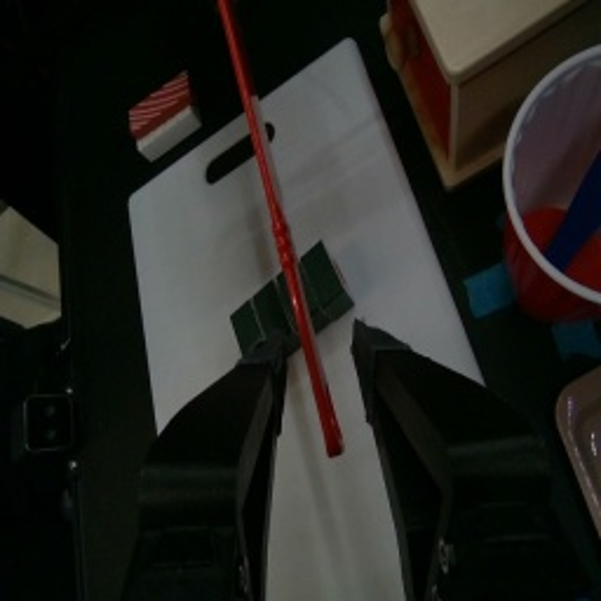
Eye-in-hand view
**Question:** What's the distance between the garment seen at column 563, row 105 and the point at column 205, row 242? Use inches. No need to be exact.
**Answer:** I don't see any garment in this image.

